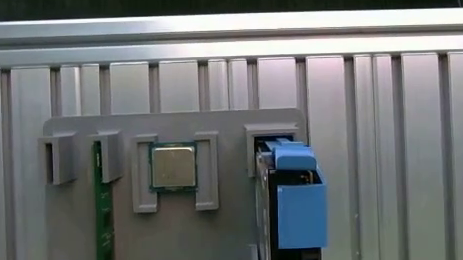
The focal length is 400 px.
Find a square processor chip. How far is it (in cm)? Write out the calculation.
Location: (175, 166)
Opposite edges: (173, 144), (173, 189)
Apparent size = 189 - 144 = 45 px
Physical size ≈ 3.4 cm
Distance = focal length · physical size / apparent size = 400 · 3.4 / 45 = 30.2 cm
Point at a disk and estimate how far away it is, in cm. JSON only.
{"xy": [293, 196], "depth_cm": 16.3}
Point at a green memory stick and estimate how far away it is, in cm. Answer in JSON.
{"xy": [101, 230], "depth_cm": 28.7}
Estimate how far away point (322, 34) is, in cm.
32.4
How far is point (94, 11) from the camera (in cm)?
109.8
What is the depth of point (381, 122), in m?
0.325
